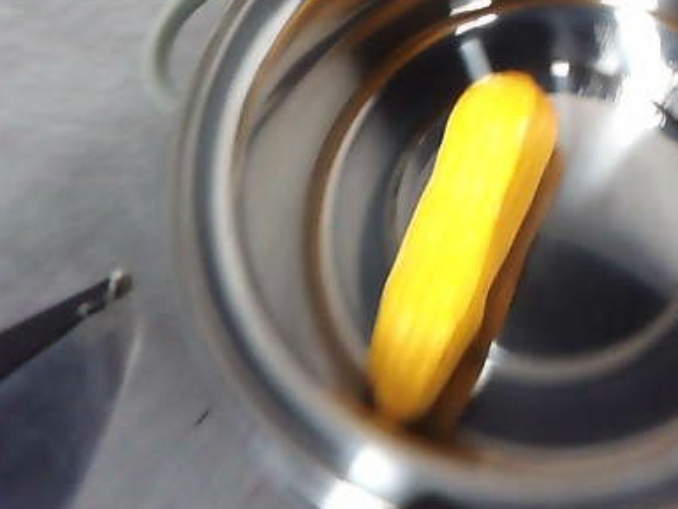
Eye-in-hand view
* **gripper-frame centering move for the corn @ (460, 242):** Right by 1.6 centimeters and down by 6.7 centimeters.
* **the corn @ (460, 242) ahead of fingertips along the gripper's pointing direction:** 14.2 centimeters.
